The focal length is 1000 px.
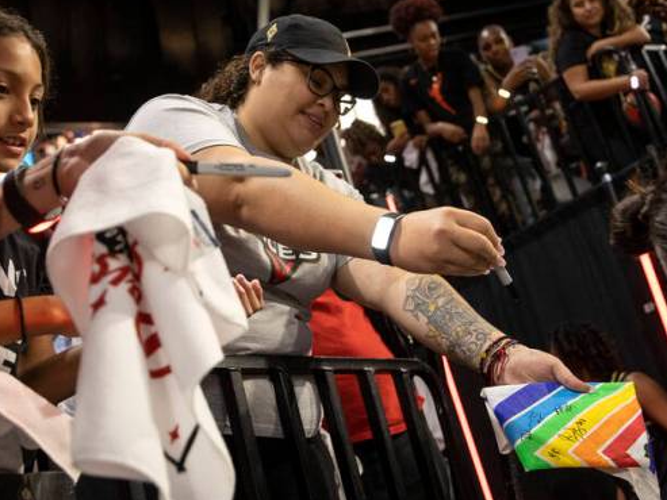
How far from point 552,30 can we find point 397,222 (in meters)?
4.39

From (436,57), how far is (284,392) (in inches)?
189

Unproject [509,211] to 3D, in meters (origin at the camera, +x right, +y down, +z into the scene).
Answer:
(1.15, -0.25, 6.47)

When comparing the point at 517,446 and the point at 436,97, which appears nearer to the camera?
the point at 517,446

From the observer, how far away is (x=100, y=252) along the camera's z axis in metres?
1.48

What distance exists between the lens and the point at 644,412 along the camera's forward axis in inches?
184

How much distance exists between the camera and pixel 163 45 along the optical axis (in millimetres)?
10670

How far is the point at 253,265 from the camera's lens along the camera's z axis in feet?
7.79

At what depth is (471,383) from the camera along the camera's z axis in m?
5.73

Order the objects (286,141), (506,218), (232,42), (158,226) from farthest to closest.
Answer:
(232,42), (506,218), (286,141), (158,226)

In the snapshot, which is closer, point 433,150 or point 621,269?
point 621,269

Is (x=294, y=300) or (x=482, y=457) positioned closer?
(x=294, y=300)

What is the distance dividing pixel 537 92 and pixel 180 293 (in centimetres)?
525

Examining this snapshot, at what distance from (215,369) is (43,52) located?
2.82 feet

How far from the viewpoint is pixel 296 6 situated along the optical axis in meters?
10.9

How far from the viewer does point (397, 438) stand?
9.17ft

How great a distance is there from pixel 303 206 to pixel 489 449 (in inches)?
164

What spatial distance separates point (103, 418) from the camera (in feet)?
4.29

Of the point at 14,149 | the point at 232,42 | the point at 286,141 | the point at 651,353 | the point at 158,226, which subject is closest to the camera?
the point at 158,226

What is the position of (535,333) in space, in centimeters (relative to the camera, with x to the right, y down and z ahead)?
(124, 51, 609)

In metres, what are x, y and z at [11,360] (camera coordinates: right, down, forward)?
(-0.65, 0.22, 2.06)

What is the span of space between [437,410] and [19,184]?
1.63 m

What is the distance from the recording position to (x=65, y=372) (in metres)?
2.02
